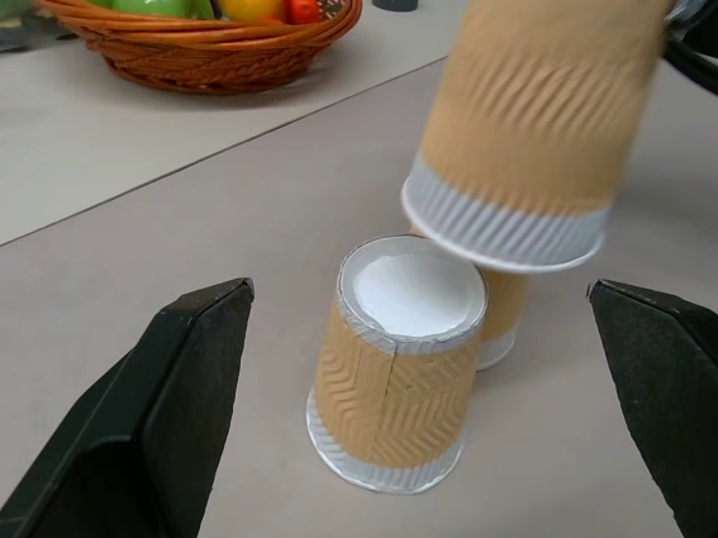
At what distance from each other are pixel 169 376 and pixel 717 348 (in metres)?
0.075

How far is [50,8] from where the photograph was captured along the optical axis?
1.209 feet

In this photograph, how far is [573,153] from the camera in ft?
0.460

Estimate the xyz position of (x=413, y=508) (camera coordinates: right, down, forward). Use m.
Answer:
(0.021, 0.093, 0.193)

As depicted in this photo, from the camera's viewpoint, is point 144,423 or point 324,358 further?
point 324,358

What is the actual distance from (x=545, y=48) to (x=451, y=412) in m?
0.125

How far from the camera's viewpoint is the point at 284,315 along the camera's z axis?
0.262 m

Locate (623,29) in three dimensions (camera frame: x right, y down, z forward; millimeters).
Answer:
(69, -63, 126)

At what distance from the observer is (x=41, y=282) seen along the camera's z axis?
26.8 centimetres

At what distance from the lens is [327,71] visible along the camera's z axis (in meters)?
0.487

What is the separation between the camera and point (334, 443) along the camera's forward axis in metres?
0.202

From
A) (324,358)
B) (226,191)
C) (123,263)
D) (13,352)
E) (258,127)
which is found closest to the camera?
(324,358)

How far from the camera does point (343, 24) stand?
42.1 centimetres

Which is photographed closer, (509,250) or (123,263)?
(509,250)

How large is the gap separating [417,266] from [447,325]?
2.9 cm

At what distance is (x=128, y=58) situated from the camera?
39.6cm

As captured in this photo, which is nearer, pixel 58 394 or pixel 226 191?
pixel 58 394

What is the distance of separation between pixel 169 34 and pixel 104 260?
0.175m

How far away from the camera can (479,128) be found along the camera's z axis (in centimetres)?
14.5

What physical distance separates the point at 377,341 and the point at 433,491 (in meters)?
0.079

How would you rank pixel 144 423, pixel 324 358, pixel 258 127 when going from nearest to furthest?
pixel 144 423, pixel 324 358, pixel 258 127

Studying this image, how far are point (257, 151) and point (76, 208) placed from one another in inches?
4.99

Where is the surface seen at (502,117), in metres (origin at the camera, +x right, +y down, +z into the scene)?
(0.040, -0.043, 0.140)
